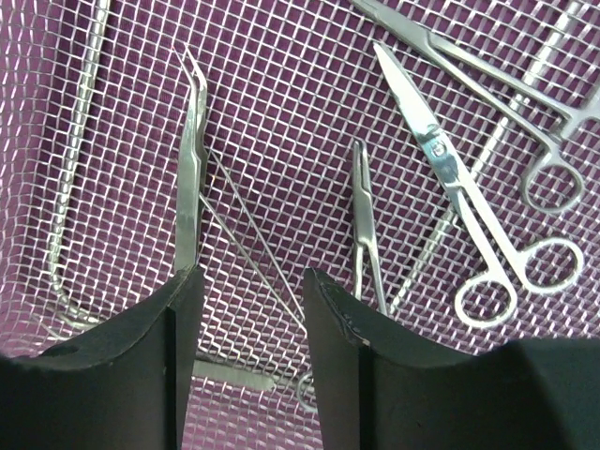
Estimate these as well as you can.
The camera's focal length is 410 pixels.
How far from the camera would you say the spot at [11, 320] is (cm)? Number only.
18.0
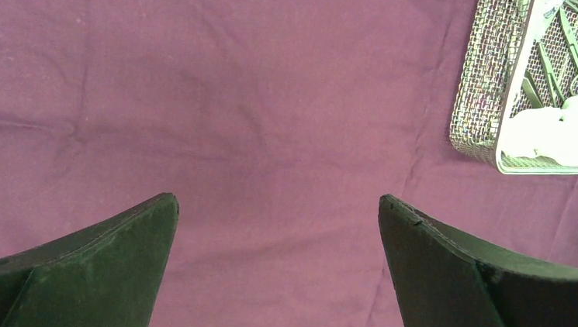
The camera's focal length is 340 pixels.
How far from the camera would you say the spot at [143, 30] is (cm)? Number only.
23.2
